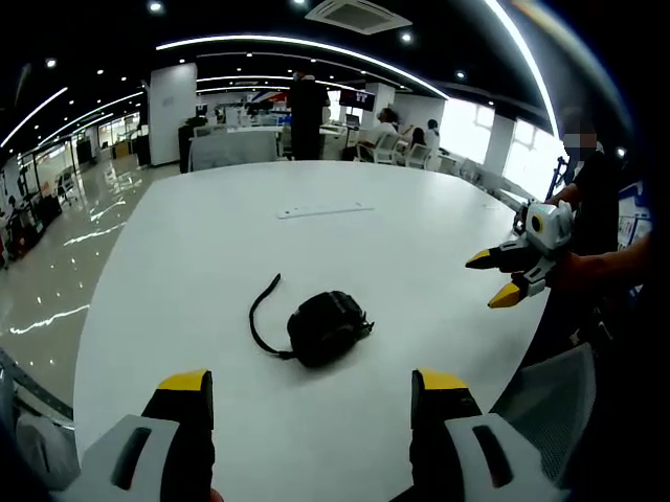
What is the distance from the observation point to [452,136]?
4557 mm

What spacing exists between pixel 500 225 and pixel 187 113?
5.764m

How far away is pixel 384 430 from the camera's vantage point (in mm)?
197

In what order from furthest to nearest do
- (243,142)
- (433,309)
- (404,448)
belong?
1. (243,142)
2. (433,309)
3. (404,448)

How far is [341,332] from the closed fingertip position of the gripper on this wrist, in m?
0.121

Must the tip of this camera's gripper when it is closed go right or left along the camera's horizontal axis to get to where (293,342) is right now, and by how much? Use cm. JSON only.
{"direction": "left", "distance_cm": 3.8}

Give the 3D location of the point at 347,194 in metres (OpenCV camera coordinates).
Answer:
(0.081, -0.244, 0.720)

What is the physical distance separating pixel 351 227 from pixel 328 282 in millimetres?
211

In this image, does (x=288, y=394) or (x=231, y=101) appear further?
(x=231, y=101)

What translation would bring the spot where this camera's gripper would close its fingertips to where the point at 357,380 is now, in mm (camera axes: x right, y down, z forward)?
(39, 83, 132)

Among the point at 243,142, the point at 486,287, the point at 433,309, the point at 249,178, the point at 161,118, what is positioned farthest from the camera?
the point at 161,118

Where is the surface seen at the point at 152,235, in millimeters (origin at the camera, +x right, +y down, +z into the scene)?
(-418, -74, 424)

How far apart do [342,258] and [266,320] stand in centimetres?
20.0

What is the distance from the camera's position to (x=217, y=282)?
1.129ft

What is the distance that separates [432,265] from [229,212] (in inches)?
20.34

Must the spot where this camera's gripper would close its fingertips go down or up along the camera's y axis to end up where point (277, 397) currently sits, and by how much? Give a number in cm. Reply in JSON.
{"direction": "down", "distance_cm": 9.3}

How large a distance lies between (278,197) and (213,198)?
0.208 metres

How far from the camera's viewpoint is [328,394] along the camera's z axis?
0.230 meters

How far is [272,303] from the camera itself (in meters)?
0.327

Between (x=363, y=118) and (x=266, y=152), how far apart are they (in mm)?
4741

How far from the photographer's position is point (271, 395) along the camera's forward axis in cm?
22.1

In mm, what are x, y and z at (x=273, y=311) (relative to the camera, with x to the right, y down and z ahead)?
(-72, 66, 317)

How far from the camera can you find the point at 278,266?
1.296 ft

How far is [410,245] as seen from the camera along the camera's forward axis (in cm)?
51.1

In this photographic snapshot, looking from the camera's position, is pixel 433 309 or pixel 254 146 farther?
pixel 254 146

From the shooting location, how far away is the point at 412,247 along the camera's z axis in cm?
50.6

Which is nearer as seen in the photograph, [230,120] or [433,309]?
[433,309]
